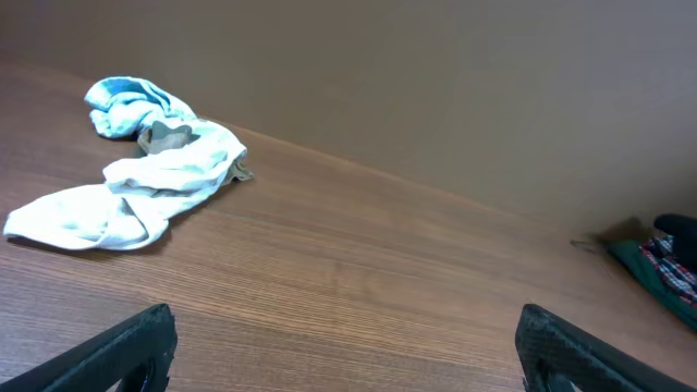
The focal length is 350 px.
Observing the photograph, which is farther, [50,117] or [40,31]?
[40,31]

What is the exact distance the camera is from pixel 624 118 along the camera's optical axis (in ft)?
1.971

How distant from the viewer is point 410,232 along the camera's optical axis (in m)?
0.503

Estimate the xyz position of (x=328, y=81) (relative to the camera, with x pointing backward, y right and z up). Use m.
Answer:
(-0.556, -0.033, 0.183)

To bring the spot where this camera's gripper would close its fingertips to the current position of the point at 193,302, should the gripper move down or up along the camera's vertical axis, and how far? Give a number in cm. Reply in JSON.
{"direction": "down", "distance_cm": 5.1}

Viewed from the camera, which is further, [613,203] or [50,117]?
[613,203]

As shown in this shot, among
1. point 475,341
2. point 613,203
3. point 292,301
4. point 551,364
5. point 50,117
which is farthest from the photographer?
point 613,203

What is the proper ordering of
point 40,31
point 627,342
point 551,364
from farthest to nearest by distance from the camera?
point 40,31 → point 627,342 → point 551,364

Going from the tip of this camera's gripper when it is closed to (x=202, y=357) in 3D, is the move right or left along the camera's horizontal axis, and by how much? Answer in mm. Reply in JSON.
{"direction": "left", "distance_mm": 103}

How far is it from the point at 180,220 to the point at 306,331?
0.564ft

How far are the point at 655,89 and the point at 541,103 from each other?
18.2 centimetres

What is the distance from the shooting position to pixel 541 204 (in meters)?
0.700

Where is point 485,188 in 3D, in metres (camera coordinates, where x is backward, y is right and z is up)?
(-0.678, 0.261, 0.016)

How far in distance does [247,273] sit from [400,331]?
15.5 centimetres

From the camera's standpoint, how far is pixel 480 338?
0.369 meters

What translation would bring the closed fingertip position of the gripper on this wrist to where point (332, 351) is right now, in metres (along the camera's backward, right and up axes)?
(-0.197, -0.013, -0.094)

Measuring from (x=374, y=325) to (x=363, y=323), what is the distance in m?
0.011

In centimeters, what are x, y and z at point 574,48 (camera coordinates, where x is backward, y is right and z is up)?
(-53.5, 34.5, 22.8)

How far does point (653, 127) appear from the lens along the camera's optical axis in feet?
2.008

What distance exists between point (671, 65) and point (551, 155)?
210 mm

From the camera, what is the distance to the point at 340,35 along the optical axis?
51.9 centimetres

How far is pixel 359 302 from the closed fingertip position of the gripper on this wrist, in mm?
265

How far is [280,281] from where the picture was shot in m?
0.337

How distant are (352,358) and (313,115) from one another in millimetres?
405

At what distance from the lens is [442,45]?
53.0 cm

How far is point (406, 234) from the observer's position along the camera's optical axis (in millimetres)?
493
